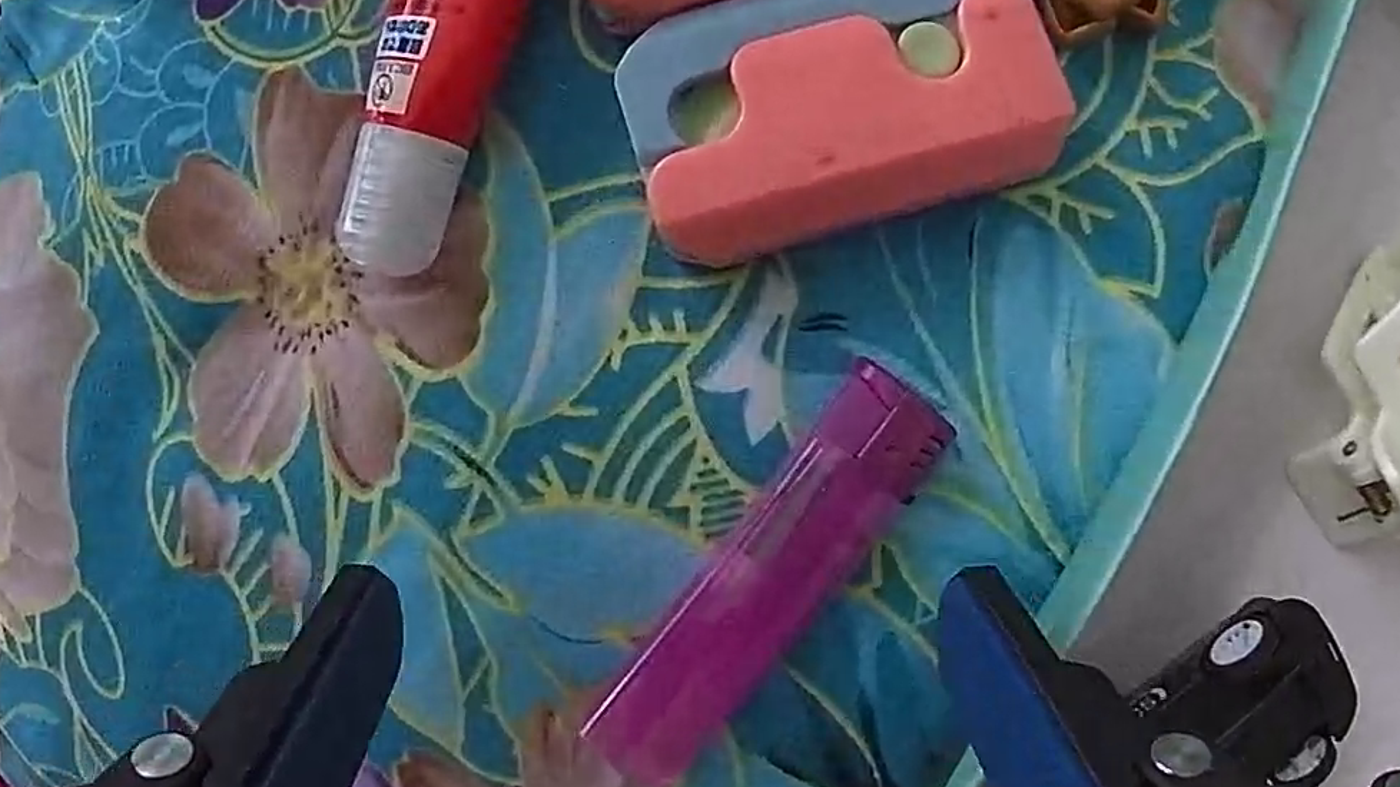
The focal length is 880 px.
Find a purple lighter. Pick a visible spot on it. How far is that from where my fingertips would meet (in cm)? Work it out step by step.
Where the fingertips would meet: pixel (669, 592), depth ≈ 12.9 cm
Purple lighter: pixel (876, 441), depth ≈ 13.3 cm
Ahead = object depth - fingertip depth = 13.3 - 12.9 = 0.4 cm
Right of the fingertips ≈ 3.2 cm
Down from the fingertips ≈ -2.2 cm
Distance = √(ahead² + right² + down²) = √(0.4² + 3.2² + (-2.2)²) = 3.9 cm
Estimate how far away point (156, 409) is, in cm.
15.9
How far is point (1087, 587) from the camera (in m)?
0.115
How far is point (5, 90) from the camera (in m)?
0.166
